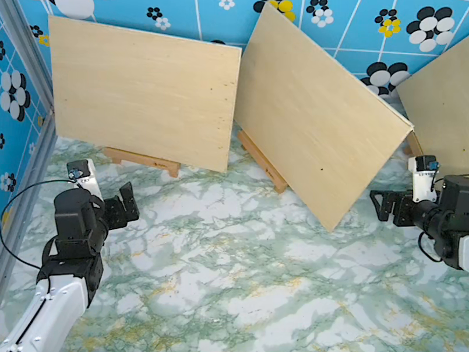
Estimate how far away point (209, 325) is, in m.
0.846
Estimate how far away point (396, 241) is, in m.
0.960
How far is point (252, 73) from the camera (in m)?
1.029
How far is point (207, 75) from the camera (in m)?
0.894
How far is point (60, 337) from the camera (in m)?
0.527
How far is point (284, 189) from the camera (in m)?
1.025
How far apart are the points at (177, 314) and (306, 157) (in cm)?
42.1
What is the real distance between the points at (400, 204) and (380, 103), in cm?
21.2
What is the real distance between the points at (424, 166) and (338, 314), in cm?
34.0
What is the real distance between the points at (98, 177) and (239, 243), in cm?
39.3
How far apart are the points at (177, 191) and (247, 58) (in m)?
0.366
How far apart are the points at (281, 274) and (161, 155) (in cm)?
39.3
